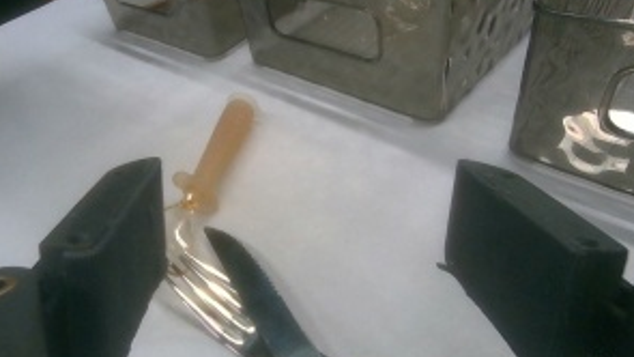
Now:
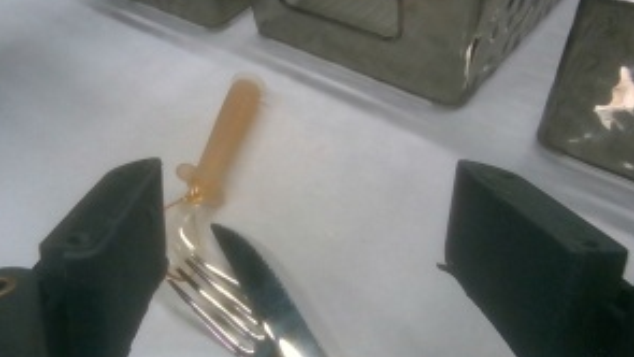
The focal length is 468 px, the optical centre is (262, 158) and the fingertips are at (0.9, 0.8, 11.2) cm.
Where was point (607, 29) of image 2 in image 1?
[558, 41]
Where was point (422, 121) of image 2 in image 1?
[404, 135]
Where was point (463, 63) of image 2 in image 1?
[438, 81]
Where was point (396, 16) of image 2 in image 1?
[376, 39]
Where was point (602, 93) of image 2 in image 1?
[561, 102]
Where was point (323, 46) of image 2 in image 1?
[313, 71]
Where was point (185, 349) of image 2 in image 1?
[176, 341]
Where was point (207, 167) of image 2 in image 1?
[202, 176]
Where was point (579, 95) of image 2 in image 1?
[542, 106]
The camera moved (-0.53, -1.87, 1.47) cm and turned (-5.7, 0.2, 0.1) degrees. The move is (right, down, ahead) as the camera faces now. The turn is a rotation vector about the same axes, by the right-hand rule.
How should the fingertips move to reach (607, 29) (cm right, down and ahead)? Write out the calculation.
In image 1: (558, 41)
Lens distortion: small
Corrected for the turn = (558, 41) rotated by (5.7, -0.2, -0.1) degrees = (565, -10)
Shift in x = 565 - 607 = -42 px
Pixels from centre = 565 - 262 = 303 px
Depth = (focal length × move right - pixels from centre × move ahead) / shift = (468 × (-0.53) - 303 × 1.47) / (-42) = (-248.04 - 445.41) / (-42) = -693.45 / (-42) = 16.5 cm
Right of the camera = (x - centre x) × depth / focal length = (607 - 262) × 16.5 / 468 = 12.2 cm
Down from the camera = (y - centre y) × depth / focal length = (29 - 158) × 16.5 / 468 = -4.5 cm
From the fingertips = (right, down, depth) - fingertips = (12.2, -4.5, 16.5) - (0.9, 0.8, 11.2) = (11.3, -5.3, 5.3) cm
Would the fingertips close on that exact spot? no
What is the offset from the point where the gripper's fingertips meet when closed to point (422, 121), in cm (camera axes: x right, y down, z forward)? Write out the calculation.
In image 1: (404, 135)
Lens distortion: small
Corrected for the turn = (404, 135) rotated by (5.7, -0.2, -0.1) degrees = (404, 88)
Shift in y = 88 - 121 = -33 px
Pixels from centre = 88 - 158 = -70 px
Depth = (focal length × move down - pixels from centre × move ahead) / shift = (468 × (-1.87) - (-70) × 1.47) / (-33) = (-875.16 - (-102.9)) / (-33) = -772.26 / (-33) = 23.4 cm
Right of the camera = (x - centre x) × depth / focal length = (422 - 262) × 23.4 / 468 = 8.0 cm
Down from the camera = (y - centre y) × depth / focal length = (121 - 158) × 23.4 / 468 = -1.8 cm
From the fingertips = (right, down, depth) - fingertips = (8.0, -1.8, 23.4) - (0.9, 0.8, 11.2) = (7.1, -2.6, 12.2) cm
Would the fingertips close on that exact spot? no
